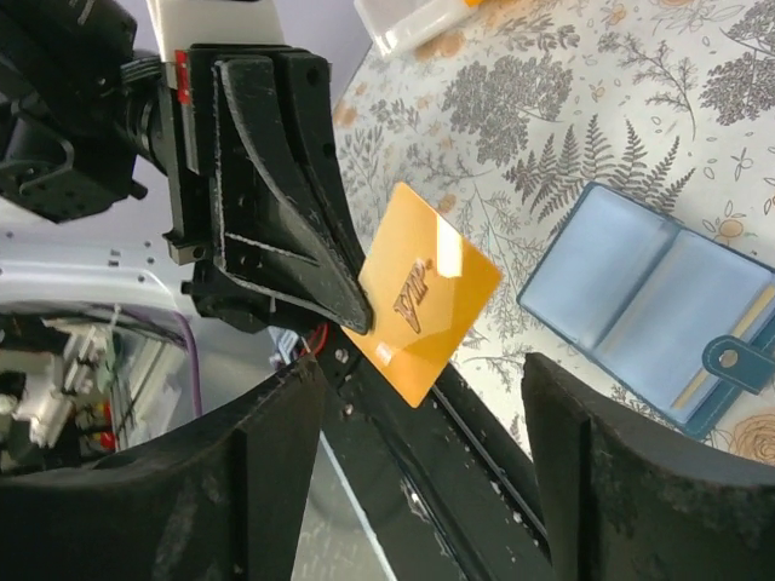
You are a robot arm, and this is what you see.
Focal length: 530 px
Which way should the blue-teal card holder located at (671, 309) slide to reach the nearer side edge of the photo, right or left? Right
Scanned at equal distance, which of the blue-teal card holder located at (671, 309) or the orange card located at (429, 277) would fill more pixels of a time-of-flight sensor's image? The blue-teal card holder
Which vertical edge of the picture, left or right, is nearest to the blue-teal card holder located at (671, 309)? Right
Would a negative result for the width of the blue-teal card holder located at (671, 309) minus the width of the orange card located at (429, 277) indicate a calculation mistake? Yes
